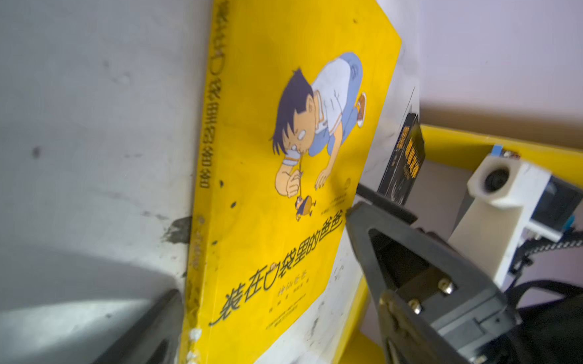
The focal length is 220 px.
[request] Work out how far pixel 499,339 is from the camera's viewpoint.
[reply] Around 17.2 centimeters.
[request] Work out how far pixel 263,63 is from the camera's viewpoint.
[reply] Around 8.4 centimeters.
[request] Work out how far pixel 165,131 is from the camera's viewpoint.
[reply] Around 7.4 centimeters.
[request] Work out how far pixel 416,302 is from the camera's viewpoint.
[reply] Around 14.0 centimeters.
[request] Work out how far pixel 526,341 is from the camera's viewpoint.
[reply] Around 17.3 centimeters.
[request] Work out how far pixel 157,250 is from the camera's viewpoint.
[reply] Around 8.5 centimeters.
